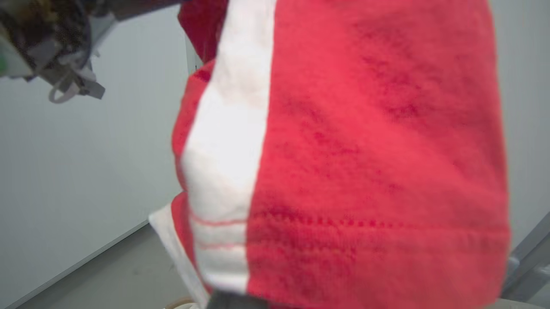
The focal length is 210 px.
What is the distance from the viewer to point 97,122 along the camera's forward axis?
46.0cm

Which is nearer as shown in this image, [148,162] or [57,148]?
[57,148]

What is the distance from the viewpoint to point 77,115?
1.388 feet

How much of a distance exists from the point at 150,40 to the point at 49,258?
0.57 m

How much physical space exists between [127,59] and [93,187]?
31.8cm

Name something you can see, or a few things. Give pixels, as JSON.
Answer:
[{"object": "cloth", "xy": [365, 150]}]

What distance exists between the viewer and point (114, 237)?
1.956ft

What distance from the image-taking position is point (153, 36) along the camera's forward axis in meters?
0.49

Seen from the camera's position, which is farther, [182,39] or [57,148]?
[182,39]

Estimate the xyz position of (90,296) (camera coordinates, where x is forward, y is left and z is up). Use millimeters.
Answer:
(511, 470, -363)

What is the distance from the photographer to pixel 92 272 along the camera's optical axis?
0.56m

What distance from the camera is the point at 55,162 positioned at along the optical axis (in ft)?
1.37

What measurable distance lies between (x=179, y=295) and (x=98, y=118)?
48.1 centimetres

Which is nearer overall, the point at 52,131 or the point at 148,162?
the point at 52,131

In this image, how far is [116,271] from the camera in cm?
57.6

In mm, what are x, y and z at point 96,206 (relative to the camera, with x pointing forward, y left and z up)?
(523, 453, -131)

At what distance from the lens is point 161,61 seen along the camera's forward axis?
53.5cm

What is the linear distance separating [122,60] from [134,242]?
54.4 centimetres
